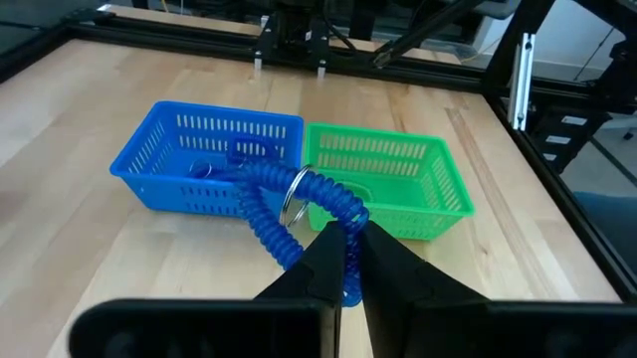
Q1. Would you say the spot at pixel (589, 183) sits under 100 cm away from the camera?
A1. Nope.

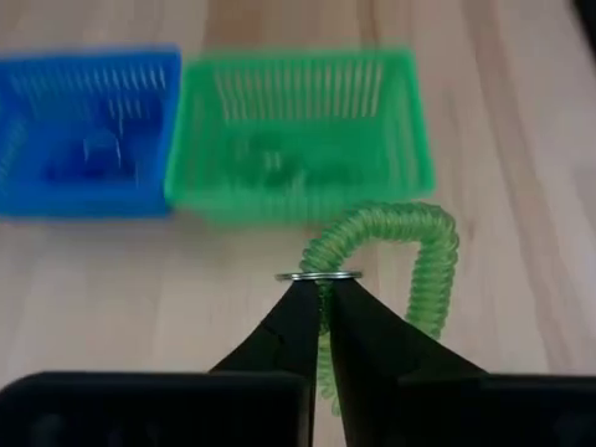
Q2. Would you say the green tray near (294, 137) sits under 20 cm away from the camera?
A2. Nope.

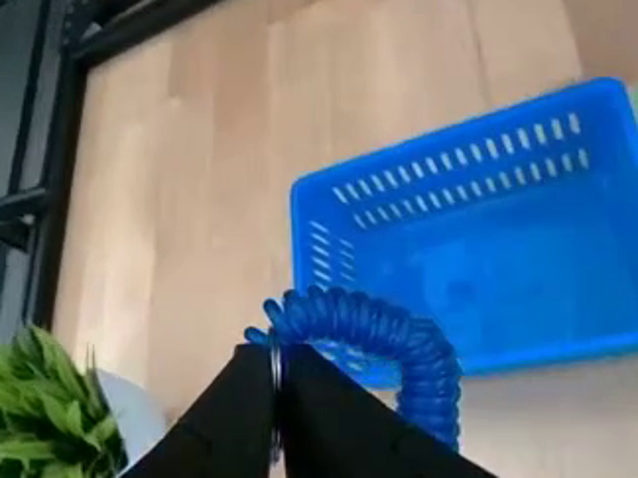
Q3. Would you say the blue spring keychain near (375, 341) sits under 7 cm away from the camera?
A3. Nope.

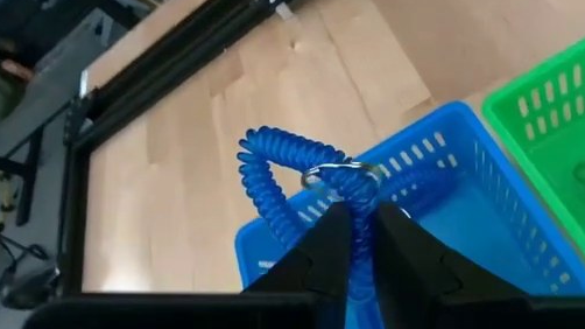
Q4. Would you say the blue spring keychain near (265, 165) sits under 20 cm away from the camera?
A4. Yep.

